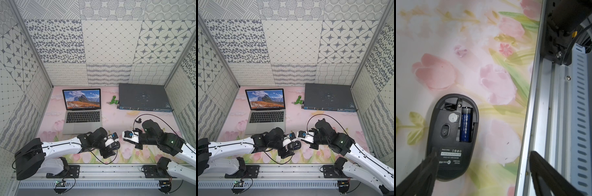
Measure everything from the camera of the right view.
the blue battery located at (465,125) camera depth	14.1 centimetres.
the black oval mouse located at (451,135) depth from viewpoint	13.1 centimetres.
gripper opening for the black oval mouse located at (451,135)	5.7 centimetres.
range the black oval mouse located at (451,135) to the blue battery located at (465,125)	2.0 centimetres.
